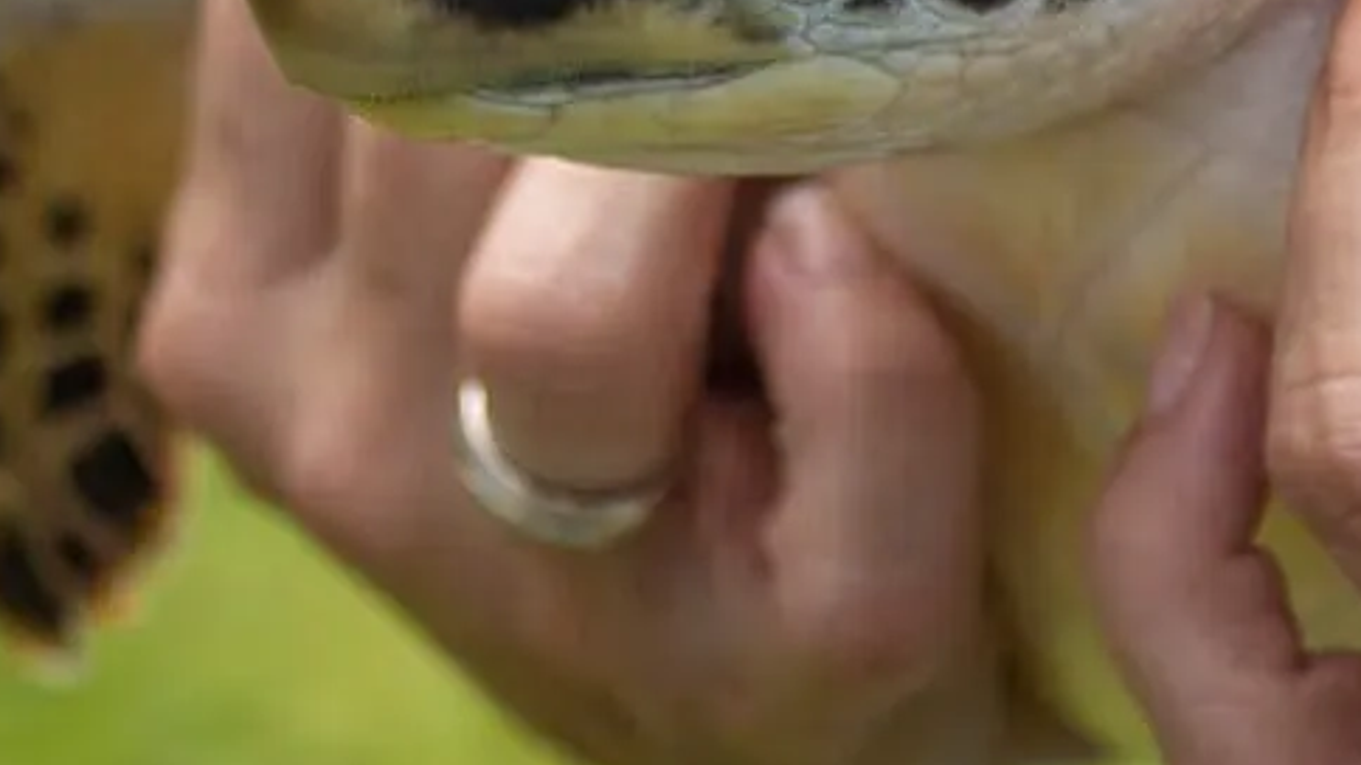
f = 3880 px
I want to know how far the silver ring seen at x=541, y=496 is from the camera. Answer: The silver ring seen at x=541, y=496 sits 32.6 centimeters from the camera.
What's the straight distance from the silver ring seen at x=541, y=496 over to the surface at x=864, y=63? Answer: distance from the silver ring seen at x=541, y=496 to the surface at x=864, y=63 is roughly 9.9 centimeters
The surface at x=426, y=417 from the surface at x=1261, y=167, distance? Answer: Between the surface at x=426, y=417 and the surface at x=1261, y=167, the distance is 9.5 centimeters.
